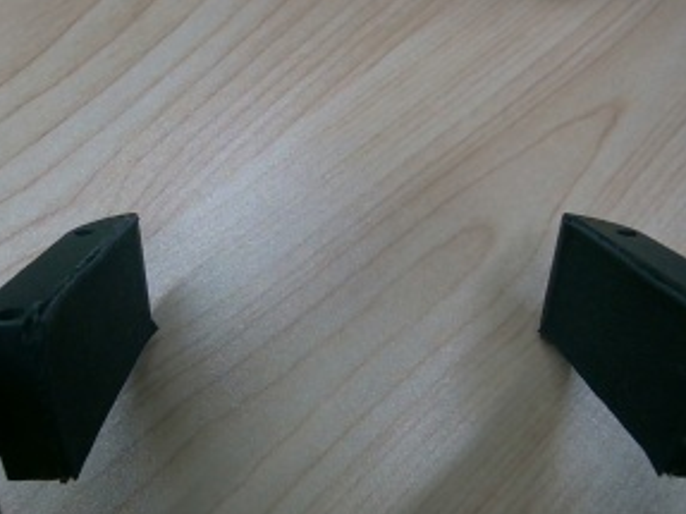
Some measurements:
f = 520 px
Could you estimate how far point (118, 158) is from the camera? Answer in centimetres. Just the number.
11.9
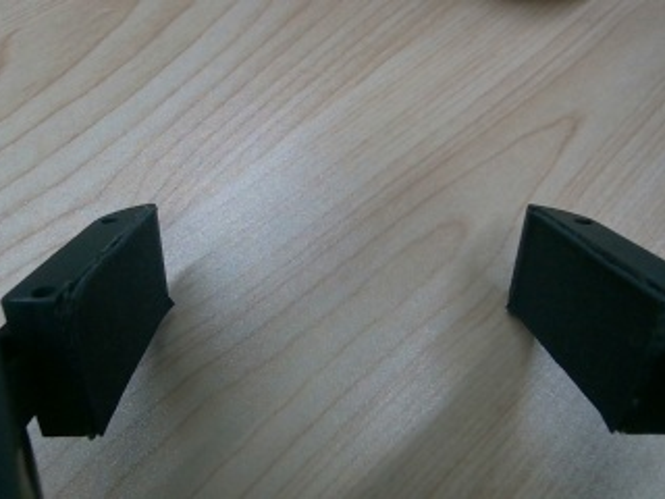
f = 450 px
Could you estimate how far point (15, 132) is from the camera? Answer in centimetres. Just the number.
12.0
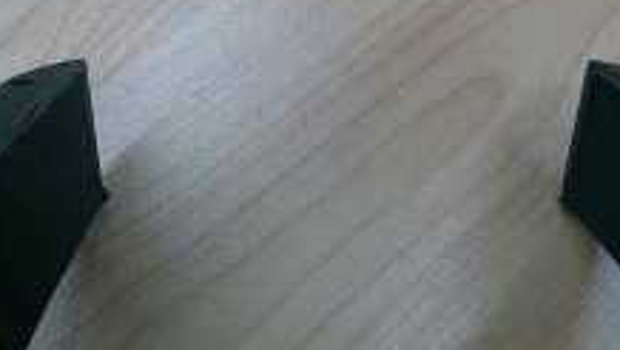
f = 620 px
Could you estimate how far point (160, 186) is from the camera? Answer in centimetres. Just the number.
10.6
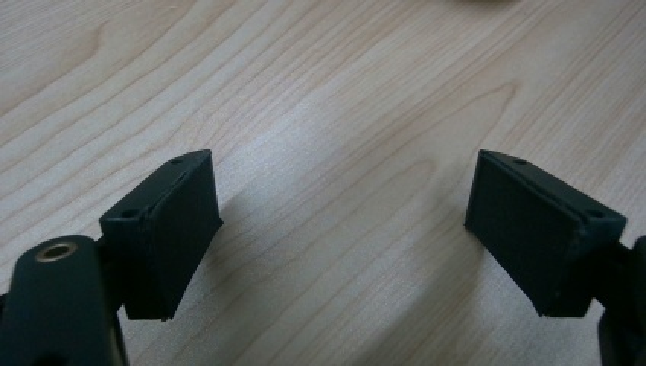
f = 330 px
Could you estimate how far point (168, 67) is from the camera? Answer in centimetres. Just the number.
13.1
